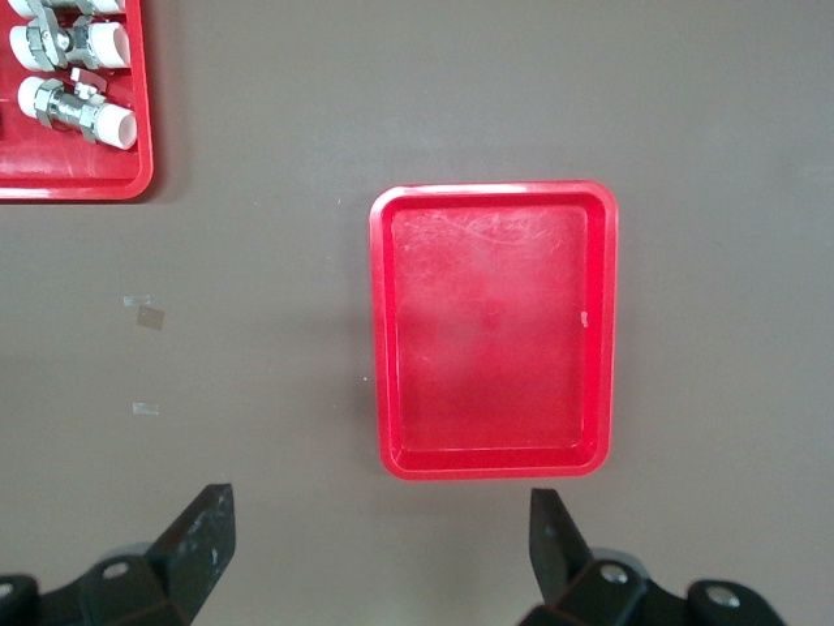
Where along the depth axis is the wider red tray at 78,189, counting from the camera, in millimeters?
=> 543 mm.
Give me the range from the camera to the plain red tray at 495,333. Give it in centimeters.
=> 58.1 cm.
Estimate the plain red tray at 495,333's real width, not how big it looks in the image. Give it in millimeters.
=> 265 mm.
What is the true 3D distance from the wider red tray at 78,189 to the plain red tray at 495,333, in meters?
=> 0.485 m.
